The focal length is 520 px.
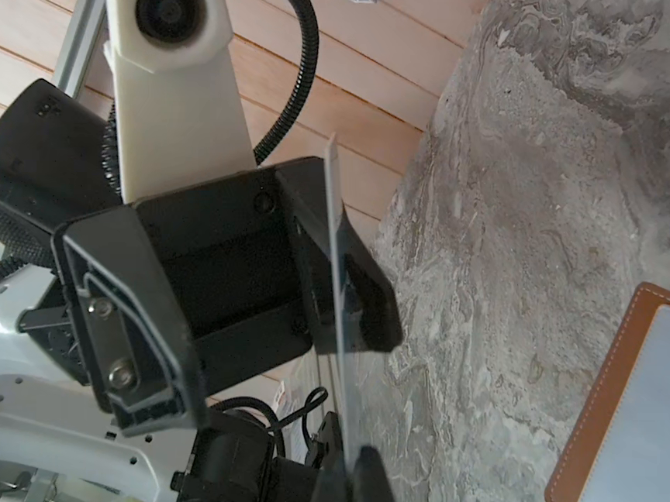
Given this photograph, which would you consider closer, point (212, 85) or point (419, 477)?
point (212, 85)

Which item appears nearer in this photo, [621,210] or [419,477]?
[621,210]

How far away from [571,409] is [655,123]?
6.16 inches

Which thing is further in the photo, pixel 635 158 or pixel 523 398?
pixel 523 398

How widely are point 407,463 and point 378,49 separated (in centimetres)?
47.5

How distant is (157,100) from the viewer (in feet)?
0.560

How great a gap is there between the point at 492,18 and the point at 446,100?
101mm

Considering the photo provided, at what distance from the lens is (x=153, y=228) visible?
0.564ft

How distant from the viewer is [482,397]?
359 mm

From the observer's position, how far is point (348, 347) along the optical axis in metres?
0.139

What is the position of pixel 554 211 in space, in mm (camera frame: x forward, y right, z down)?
(348, 148, -27)

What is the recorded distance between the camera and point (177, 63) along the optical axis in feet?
0.546

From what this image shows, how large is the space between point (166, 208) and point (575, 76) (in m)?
0.326

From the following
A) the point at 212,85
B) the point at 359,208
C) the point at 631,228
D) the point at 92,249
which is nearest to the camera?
the point at 92,249

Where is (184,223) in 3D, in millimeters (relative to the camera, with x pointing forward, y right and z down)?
(176, -51, -10)

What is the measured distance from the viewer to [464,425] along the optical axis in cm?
37.1

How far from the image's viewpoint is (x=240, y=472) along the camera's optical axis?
469 millimetres

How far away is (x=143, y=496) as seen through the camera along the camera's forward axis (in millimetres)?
448

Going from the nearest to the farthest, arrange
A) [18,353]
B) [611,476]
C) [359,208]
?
[611,476]
[18,353]
[359,208]

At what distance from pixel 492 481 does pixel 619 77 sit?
0.251 metres

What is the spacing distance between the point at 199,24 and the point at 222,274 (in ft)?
0.263

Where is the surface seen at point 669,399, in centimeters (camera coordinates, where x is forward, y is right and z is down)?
(20.7, 13.0, 5.3)

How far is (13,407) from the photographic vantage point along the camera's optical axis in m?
0.435
